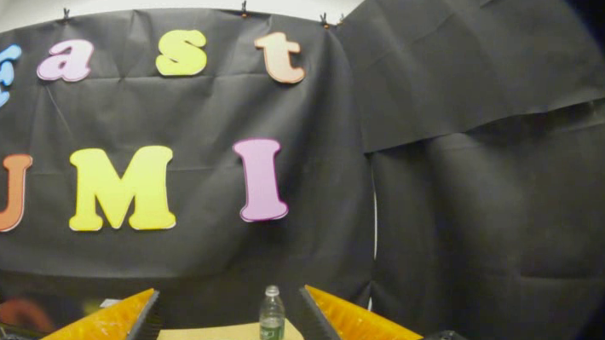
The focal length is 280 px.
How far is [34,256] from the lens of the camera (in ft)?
1.661

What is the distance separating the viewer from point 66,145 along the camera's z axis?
2.130ft

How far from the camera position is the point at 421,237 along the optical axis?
796mm

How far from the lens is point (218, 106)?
90.4 cm

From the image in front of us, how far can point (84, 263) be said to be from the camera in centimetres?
59.1

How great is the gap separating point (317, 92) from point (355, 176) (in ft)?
1.291

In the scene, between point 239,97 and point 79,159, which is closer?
point 79,159

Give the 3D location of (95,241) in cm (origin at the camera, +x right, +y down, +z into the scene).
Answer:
(-61.9, 25.1, 63.1)

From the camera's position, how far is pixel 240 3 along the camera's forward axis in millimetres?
1060

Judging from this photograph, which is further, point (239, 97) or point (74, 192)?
point (239, 97)

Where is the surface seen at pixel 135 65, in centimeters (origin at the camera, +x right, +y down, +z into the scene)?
(-58.1, -46.3, 80.5)

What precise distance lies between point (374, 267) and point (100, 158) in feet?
3.522

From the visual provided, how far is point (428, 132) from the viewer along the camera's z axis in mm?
782

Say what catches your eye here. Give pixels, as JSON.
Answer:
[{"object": "water bottle", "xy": [272, 318]}]

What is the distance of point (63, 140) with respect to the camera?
2.117 ft

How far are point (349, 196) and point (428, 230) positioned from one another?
33.6 centimetres

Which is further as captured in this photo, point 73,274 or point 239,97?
point 239,97

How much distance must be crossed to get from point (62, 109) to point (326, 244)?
1110 mm
